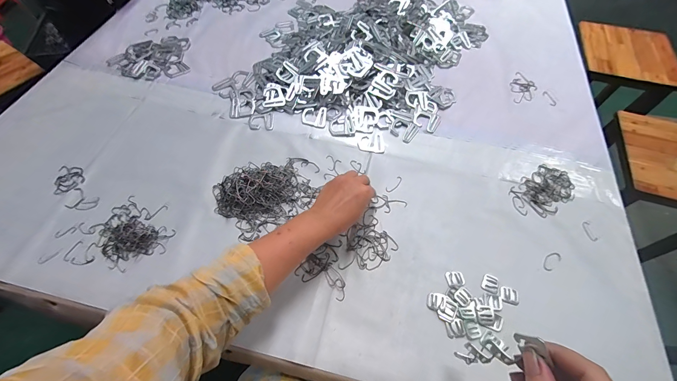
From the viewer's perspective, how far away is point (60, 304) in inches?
16.95

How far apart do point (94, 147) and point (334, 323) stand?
0.54 metres

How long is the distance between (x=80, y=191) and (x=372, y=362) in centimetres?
56.1

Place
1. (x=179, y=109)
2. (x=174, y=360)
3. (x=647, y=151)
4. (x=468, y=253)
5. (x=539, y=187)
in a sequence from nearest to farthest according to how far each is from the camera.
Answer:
(x=174, y=360) < (x=468, y=253) < (x=539, y=187) < (x=179, y=109) < (x=647, y=151)

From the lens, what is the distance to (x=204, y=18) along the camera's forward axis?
30.95 inches

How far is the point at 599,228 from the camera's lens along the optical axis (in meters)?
0.49

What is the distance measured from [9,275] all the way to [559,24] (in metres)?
1.28

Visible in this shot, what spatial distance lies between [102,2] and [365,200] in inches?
35.84

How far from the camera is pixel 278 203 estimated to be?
0.51 meters

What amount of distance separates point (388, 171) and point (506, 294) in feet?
0.89

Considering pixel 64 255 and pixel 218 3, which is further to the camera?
pixel 218 3

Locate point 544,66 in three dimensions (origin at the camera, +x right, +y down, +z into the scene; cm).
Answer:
(49.1, -29.4, 69.8)

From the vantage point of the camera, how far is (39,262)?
0.45 metres

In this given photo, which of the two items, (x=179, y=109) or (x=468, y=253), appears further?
(x=179, y=109)

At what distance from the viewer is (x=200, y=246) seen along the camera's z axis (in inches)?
18.44

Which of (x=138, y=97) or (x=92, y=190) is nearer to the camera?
(x=92, y=190)

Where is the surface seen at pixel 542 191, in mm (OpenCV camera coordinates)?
(368, 1, 529)

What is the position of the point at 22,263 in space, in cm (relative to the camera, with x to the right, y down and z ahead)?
(-48.5, 11.2, 45.1)

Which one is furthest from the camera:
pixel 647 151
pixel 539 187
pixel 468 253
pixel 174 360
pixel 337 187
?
pixel 647 151

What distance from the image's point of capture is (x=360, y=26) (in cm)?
67.7

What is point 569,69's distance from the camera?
69.1cm

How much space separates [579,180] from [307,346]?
56.1cm

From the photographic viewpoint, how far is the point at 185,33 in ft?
2.47
